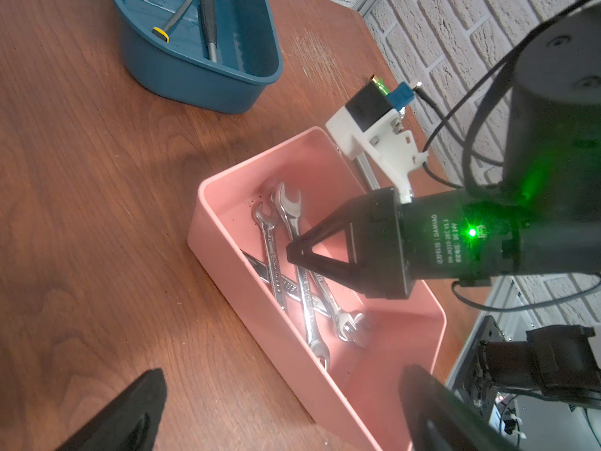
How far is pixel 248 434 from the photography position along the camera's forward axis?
201mm

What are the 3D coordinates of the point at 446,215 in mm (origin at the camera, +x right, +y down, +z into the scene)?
(95, -6, 170)

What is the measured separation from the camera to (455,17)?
23.25 inches

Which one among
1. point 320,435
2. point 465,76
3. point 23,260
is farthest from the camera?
point 465,76

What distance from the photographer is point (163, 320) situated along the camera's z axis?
0.630 feet

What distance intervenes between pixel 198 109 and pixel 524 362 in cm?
55.5

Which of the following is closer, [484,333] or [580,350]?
[580,350]

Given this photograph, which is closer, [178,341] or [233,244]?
[233,244]

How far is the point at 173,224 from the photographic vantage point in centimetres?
22.0

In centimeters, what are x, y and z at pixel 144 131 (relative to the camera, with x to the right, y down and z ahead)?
(-14.9, -8.3, 23.2)

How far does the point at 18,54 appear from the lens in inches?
7.59

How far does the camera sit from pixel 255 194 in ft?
0.911

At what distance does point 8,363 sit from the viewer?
140 mm

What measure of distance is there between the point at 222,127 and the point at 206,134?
0.023m

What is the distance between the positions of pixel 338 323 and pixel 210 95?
268 millimetres

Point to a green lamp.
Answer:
(471, 233)

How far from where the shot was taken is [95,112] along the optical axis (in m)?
0.213

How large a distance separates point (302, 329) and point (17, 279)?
22.4 centimetres
